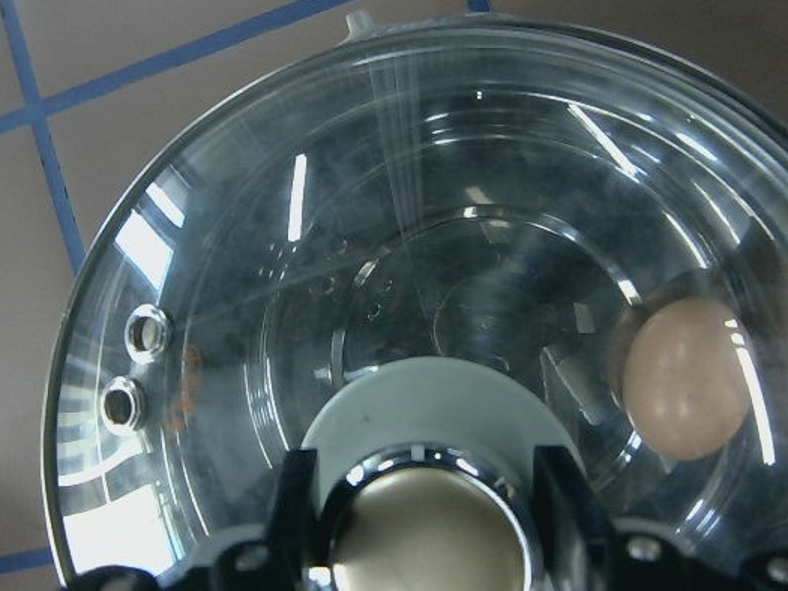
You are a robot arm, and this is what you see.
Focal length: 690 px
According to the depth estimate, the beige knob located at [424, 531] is 14 centimeters from the camera.
